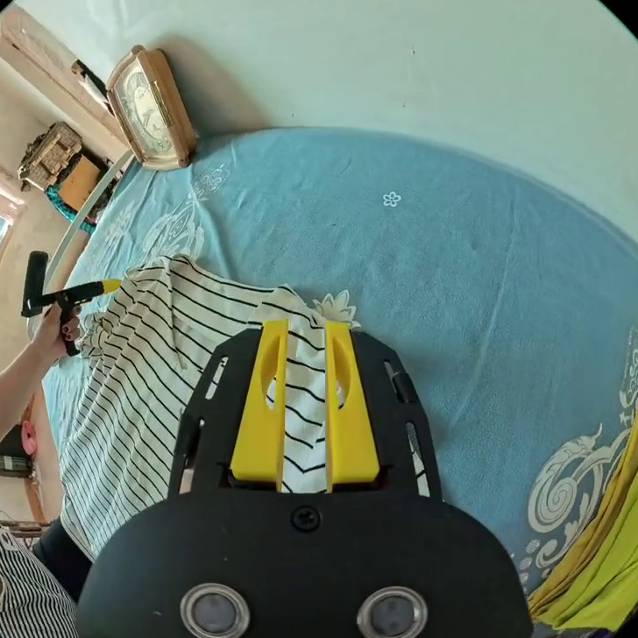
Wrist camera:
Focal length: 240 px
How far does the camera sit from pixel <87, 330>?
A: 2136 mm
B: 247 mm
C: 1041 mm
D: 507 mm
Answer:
D
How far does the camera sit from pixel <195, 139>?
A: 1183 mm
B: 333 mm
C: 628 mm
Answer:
C
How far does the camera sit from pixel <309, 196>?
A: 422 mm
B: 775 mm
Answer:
A
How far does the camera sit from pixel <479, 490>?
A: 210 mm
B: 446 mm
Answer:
A
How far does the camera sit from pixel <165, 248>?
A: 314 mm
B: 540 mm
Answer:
B
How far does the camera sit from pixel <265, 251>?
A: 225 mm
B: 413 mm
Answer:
B
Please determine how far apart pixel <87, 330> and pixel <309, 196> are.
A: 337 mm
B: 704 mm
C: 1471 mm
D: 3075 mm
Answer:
B
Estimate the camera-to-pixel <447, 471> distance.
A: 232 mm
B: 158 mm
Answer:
A
